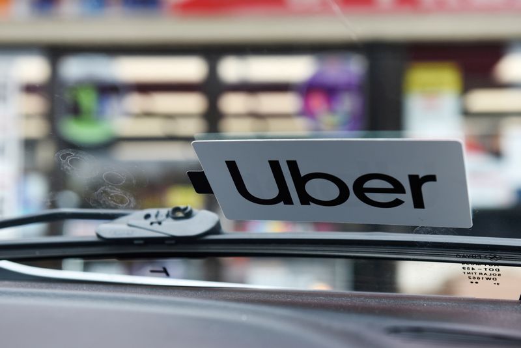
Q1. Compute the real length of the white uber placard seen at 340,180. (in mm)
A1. approx. 145 mm

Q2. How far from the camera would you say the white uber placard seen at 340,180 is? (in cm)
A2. approx. 45.3 cm

